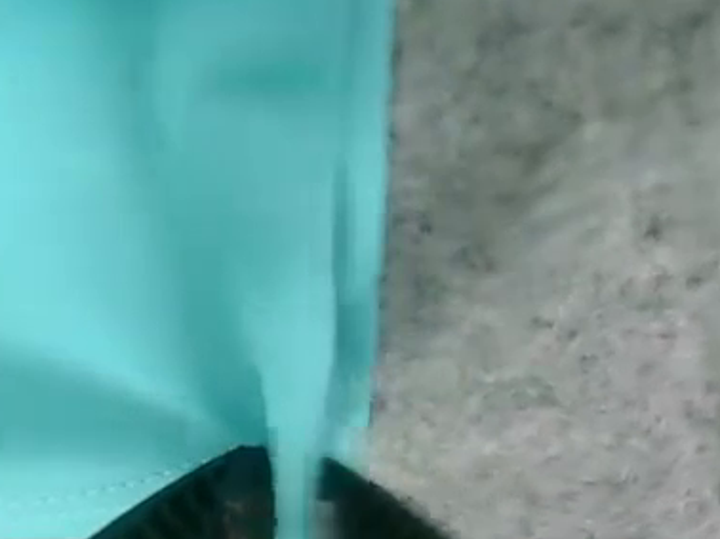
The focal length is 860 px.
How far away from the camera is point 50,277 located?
0.111 meters

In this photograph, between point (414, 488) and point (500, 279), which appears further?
point (414, 488)

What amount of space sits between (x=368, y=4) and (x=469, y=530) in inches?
4.00

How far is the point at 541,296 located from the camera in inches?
5.01

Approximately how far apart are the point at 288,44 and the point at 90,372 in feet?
0.183

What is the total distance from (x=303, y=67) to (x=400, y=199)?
0.024 metres

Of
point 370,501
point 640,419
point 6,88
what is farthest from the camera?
point 640,419

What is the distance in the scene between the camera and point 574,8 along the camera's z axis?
0.102 meters

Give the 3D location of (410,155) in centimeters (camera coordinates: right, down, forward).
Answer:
(0.6, -1.4, 11.1)

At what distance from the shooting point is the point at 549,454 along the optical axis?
149mm

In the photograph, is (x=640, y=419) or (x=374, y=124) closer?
(x=374, y=124)

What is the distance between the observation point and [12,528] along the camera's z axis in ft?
0.453

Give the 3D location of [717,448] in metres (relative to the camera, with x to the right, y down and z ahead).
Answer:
(0.063, 0.032, 0.153)

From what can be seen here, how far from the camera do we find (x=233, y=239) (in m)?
0.110

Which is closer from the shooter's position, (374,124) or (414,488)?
(374,124)

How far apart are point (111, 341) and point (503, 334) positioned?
5.8 cm

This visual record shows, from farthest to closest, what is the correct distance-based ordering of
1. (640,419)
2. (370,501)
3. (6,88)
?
(640,419) → (370,501) → (6,88)

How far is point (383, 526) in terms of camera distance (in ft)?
0.367

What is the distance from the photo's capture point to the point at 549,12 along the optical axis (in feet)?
0.334

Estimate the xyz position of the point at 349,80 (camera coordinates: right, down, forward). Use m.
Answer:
(-0.001, -0.022, 0.103)

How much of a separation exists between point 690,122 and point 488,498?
75mm

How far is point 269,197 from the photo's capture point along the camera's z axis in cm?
10.7

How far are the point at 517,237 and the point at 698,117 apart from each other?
2.7cm
